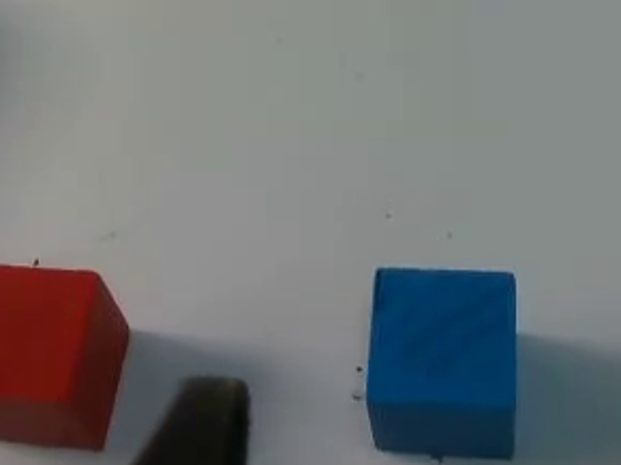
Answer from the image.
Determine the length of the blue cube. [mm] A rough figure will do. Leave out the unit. 70
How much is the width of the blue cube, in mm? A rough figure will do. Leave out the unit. 49
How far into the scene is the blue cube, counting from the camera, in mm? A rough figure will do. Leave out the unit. 433
